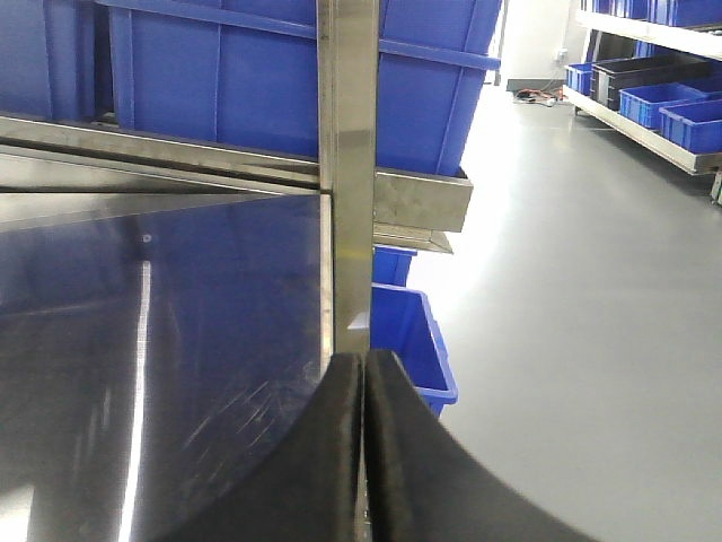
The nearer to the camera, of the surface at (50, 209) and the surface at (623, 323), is the surface at (50, 209).
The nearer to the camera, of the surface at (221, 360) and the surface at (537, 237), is the surface at (221, 360).
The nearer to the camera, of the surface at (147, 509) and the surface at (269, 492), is the surface at (269, 492).
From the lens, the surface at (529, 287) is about 206.3 centimeters away.
